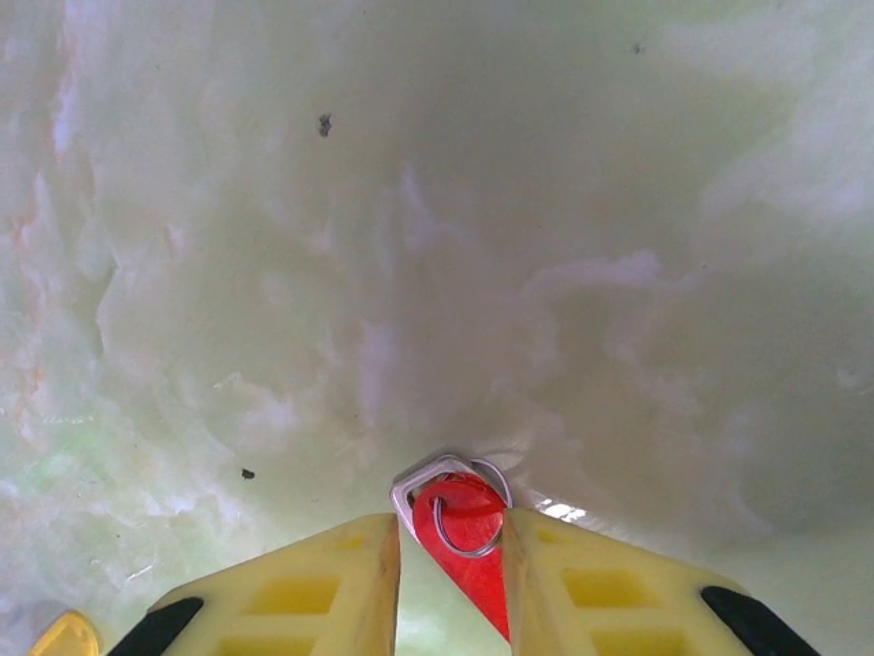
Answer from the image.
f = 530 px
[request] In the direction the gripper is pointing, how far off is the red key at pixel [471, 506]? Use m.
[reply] approx. 0.010 metres
